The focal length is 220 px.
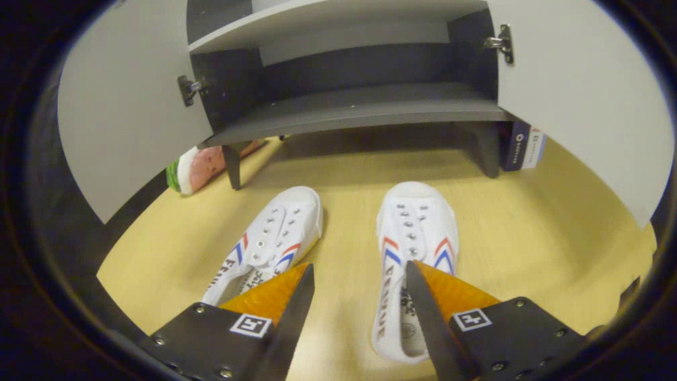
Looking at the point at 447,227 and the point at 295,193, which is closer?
the point at 447,227

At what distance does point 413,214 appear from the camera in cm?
22.3

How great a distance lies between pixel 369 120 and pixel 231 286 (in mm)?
266

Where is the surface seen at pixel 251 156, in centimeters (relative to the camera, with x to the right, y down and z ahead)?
(-24.3, -10.4, 55.8)

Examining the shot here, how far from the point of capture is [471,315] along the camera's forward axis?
0.213 ft

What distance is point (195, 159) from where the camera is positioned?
403 millimetres

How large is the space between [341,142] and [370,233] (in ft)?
1.001

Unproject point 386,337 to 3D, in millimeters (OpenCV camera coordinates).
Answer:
(31, 120, 117)

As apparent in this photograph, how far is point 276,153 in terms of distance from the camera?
53.1 centimetres

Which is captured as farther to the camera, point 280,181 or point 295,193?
point 280,181

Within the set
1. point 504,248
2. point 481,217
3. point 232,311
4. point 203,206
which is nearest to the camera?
point 232,311

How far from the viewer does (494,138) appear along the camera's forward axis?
251 millimetres

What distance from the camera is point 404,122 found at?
244 millimetres

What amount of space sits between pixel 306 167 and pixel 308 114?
5.99 inches

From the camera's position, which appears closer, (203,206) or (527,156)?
(527,156)

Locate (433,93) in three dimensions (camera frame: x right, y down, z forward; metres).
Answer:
(0.164, -0.191, 0.314)

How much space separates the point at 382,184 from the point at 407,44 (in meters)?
0.388

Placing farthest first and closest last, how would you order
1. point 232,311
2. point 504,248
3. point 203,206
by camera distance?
point 203,206 > point 504,248 > point 232,311

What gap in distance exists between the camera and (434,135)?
0.450m

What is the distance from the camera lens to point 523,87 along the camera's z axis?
0.487ft

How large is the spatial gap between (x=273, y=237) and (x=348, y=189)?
0.527 ft

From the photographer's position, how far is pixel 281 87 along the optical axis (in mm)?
494

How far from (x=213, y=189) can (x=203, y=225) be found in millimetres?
128
